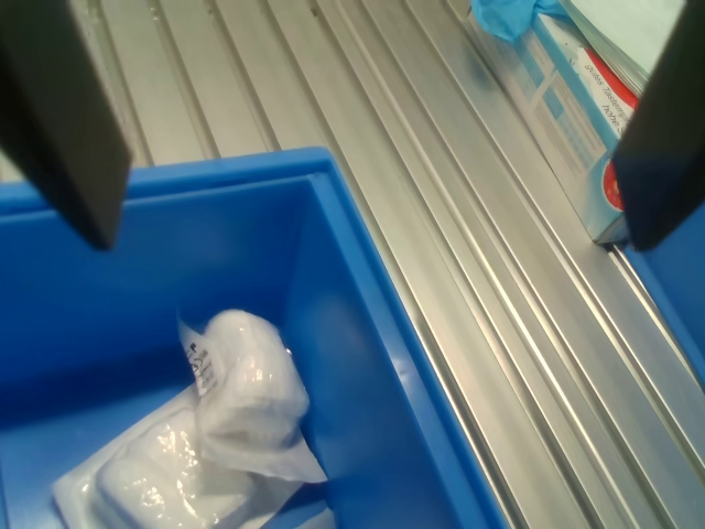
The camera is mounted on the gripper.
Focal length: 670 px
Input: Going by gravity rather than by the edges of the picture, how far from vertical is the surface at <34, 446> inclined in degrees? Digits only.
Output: 90
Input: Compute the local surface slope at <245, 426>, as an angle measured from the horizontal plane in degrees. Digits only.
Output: 61
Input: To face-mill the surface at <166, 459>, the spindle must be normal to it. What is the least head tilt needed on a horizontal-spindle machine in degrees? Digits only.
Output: 86
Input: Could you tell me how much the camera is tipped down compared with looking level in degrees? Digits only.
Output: 53
